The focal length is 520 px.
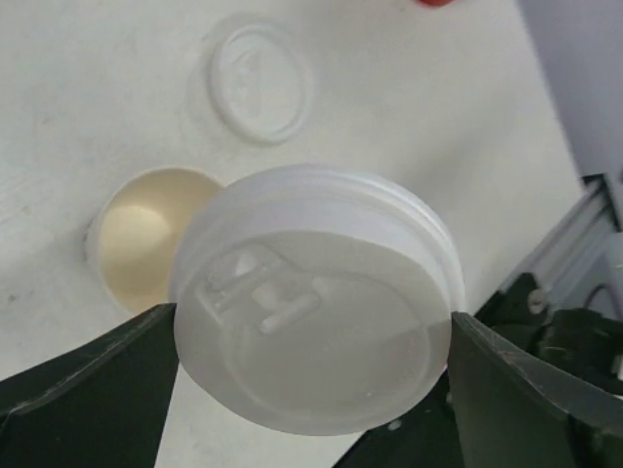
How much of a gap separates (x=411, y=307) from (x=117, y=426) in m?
0.075

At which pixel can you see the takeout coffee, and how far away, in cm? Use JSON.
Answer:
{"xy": [306, 294], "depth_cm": 13.5}

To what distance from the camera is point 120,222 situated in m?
0.370

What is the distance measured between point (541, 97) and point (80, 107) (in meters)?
0.526

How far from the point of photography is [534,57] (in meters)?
0.631

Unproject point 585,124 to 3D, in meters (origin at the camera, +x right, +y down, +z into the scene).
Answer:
(0.362, -0.145, 0.682)

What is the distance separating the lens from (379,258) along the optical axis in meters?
0.129

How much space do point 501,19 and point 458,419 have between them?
1.907ft

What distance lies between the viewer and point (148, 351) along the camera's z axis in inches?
4.83

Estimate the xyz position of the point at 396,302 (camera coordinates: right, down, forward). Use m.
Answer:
(0.022, 0.018, 0.136)

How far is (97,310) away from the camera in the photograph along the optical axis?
359 mm

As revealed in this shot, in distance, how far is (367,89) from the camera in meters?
0.490

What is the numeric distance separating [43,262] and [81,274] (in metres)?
0.025

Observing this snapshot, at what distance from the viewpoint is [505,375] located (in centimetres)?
9.4

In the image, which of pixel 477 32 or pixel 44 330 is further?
pixel 477 32

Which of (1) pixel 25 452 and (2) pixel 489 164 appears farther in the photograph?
(2) pixel 489 164

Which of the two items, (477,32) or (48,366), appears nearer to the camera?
(48,366)

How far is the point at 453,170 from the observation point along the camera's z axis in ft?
1.805
